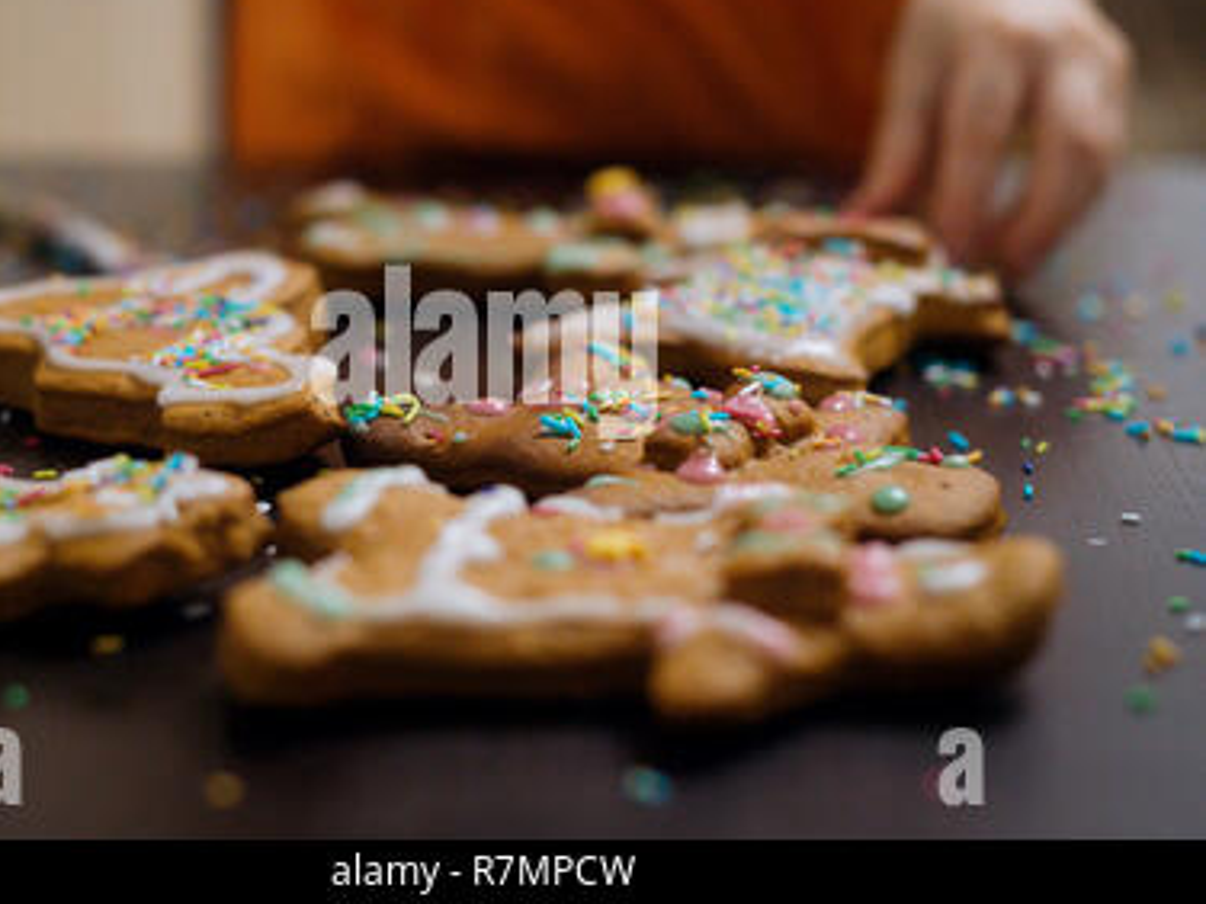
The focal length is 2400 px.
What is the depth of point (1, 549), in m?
0.353
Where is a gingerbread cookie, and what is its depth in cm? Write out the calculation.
Position in the image: (617, 604)
Edges: (232, 597), (1053, 604)
Size in the image = √((1053 - 232)² + (604 - 597)²) = 821 px
True size ≈ 11.5 cm
Depth = focal length · true size / size in the image = 2400 · 11.5 / 821 = 33.6 cm
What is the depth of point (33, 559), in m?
0.352
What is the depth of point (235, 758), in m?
0.330
